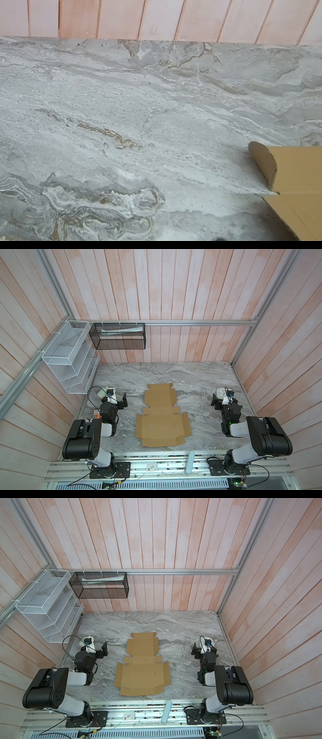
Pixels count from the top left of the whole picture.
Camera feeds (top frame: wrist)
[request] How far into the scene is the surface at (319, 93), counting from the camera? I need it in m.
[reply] Around 0.469 m.
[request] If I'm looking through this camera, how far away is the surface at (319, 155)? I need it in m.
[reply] 0.352 m, roughly.
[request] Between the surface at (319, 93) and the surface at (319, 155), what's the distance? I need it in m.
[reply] It's about 0.145 m.
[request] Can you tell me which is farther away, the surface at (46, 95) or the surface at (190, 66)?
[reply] The farther one is the surface at (190, 66).
